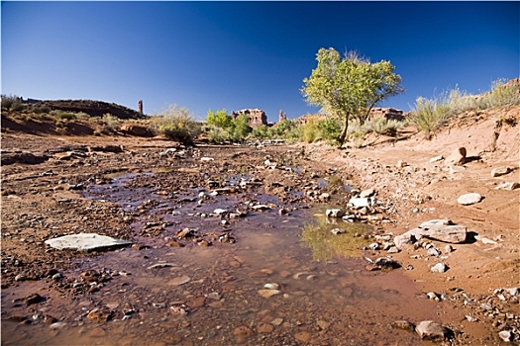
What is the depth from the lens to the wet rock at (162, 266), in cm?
352.0
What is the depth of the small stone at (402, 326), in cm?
247.5
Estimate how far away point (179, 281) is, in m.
3.184
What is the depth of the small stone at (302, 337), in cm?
235.7
